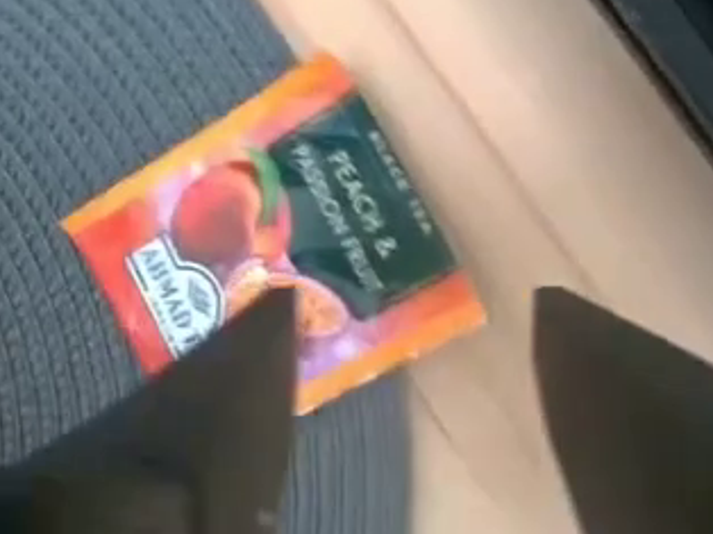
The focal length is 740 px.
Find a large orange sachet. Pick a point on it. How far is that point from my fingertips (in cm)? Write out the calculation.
Where the fingertips would meet: pixel (424, 319), depth ~ 10.9 cm
Large orange sachet: pixel (275, 207), depth ~ 16.3 cm
Ahead = object depth - fingertip depth = 16.3 - 10.9 = 5.4 cm
Right of the fingertips ~ -2.8 cm
Down from the fingertips ~ -1.5 cm
Total distance = sqrt(ahead**2 + right**2 + down**2) = sqrt(5.4**2 + (-2.8)**2 + (-1.5)**2) = 6.3 cm
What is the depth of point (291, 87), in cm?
16.2
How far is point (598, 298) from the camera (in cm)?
15.2
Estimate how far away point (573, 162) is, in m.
0.153
